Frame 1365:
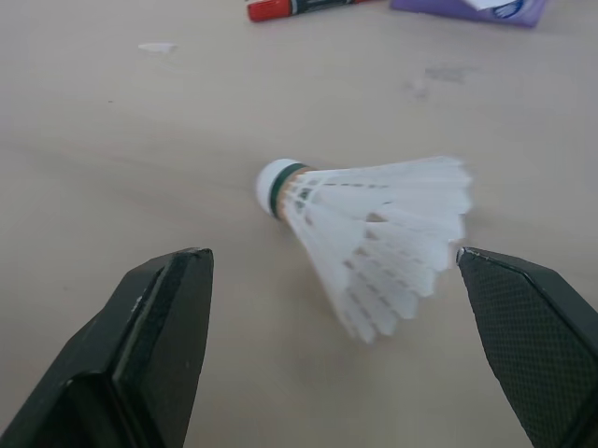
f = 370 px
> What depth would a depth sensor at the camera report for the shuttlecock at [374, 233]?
13.3 cm.
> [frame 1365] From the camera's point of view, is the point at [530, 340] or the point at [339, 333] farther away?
The point at [339, 333].
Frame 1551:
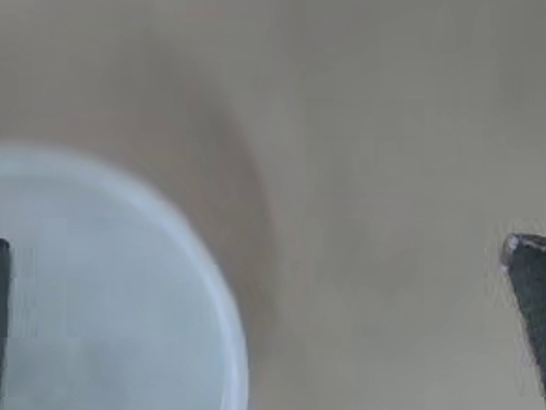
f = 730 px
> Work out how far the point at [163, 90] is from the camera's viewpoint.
11.6 cm.
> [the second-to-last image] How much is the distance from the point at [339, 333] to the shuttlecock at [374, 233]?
3.9 cm.
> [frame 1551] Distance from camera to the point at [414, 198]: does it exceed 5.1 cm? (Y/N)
Y.
